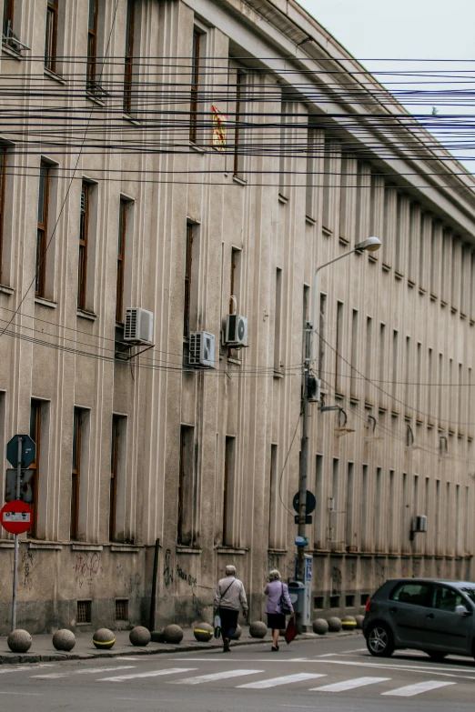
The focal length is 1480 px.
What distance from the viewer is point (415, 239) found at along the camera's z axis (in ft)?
168

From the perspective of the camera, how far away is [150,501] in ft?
98.9

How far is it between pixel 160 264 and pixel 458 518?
96.7ft

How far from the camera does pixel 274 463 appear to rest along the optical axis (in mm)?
38000

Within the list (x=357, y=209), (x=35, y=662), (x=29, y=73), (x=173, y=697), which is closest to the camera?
(x=173, y=697)

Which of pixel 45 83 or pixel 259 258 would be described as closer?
pixel 45 83

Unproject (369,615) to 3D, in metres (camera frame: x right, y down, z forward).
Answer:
(2.25, 4.41, 25.17)

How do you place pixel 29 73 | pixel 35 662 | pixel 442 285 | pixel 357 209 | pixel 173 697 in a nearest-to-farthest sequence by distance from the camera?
pixel 173 697
pixel 35 662
pixel 29 73
pixel 357 209
pixel 442 285

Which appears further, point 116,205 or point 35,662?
point 116,205

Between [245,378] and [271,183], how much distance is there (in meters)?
5.21

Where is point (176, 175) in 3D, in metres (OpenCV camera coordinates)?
(-1.28, -3.82, 31.36)

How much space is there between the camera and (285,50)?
37.8 m

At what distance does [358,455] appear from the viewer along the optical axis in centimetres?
4519

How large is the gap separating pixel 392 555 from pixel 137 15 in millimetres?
23365

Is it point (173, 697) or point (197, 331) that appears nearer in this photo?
point (173, 697)

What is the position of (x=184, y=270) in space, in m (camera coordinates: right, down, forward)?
(-1.15, -1.85, 31.98)

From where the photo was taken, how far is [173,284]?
31375mm

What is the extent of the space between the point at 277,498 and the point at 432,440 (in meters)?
16.8

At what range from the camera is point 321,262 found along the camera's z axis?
137 feet

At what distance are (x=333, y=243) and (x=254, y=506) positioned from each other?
10180mm

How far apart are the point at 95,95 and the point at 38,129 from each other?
1252 mm

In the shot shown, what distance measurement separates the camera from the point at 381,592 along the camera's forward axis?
2519 centimetres

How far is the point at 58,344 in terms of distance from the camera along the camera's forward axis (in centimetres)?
2672
